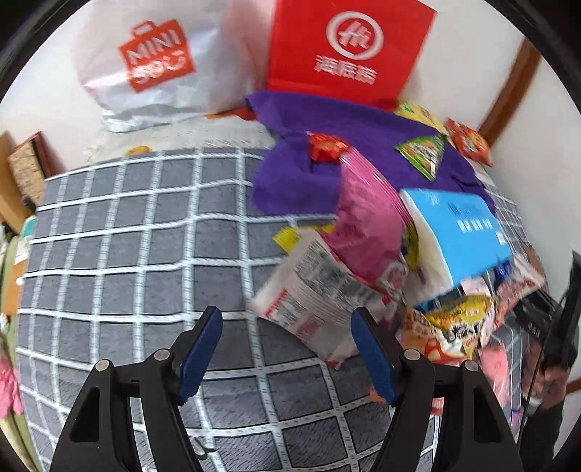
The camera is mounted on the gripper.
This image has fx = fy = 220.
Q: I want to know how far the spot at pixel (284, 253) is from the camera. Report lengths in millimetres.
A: 173 millimetres
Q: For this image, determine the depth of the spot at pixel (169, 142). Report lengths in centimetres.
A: 22.5 centimetres
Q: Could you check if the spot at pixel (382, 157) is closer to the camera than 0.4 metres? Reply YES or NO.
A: YES
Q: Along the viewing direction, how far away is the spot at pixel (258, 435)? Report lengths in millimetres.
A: 102 millimetres
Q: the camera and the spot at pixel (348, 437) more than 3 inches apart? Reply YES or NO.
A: YES
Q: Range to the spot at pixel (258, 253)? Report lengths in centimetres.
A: 16.9 centimetres
